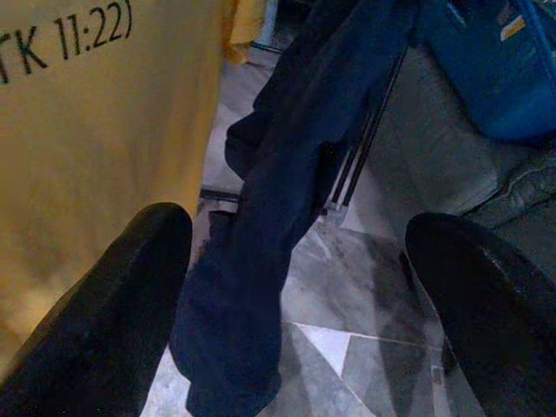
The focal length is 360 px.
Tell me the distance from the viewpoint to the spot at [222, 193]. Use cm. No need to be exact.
Around 91 cm.
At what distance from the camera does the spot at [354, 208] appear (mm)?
1037 mm from the camera.
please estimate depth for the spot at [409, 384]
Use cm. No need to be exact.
About 80 cm.
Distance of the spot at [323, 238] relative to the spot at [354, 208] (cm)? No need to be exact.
roughly 16 cm
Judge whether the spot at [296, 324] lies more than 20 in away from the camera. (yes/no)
Yes.
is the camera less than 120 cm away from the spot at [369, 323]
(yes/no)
Yes.
